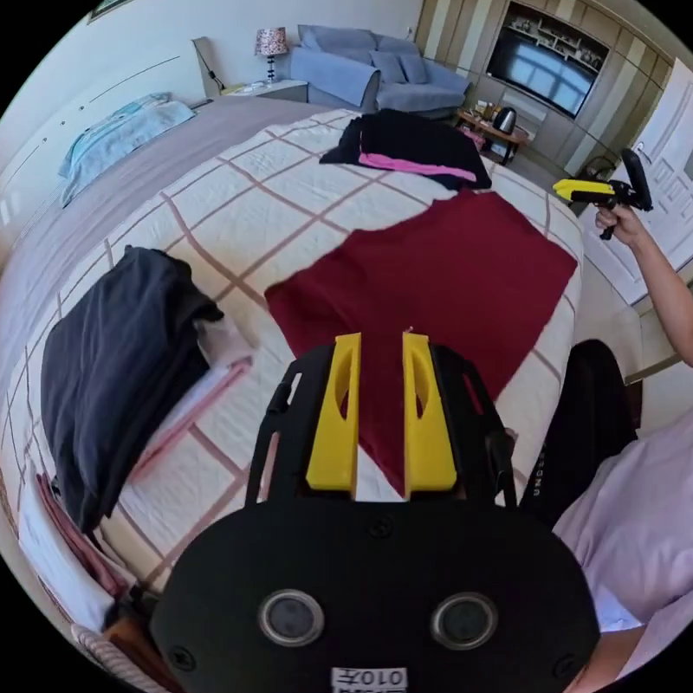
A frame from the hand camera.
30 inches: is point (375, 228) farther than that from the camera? No.
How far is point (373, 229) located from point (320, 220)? 4.0 inches.
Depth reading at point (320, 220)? 15.8 inches.
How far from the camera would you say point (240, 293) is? 13.2 inches.
